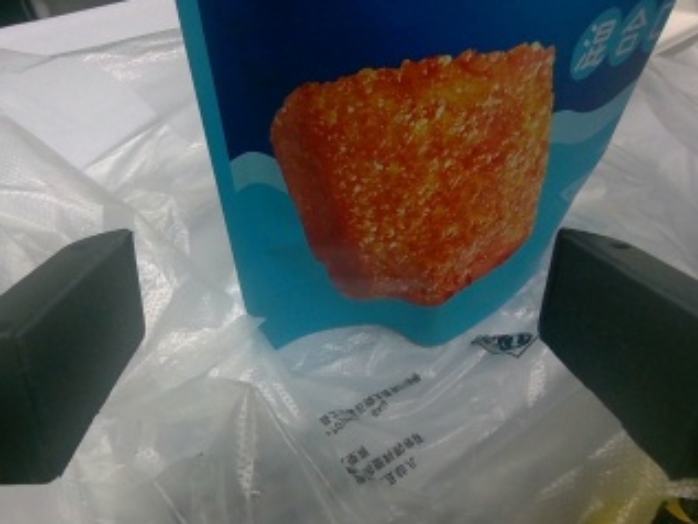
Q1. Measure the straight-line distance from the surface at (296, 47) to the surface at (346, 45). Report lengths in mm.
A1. Approx. 10 millimetres.

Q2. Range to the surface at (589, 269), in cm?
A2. Approx. 8.0 centimetres.

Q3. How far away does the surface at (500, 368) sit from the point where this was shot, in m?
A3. Approx. 0.172 metres.

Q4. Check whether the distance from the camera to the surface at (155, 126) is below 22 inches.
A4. Yes.

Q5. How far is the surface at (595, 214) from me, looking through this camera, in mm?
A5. Approx. 243 millimetres.

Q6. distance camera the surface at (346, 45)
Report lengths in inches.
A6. Approx. 3.5 inches.

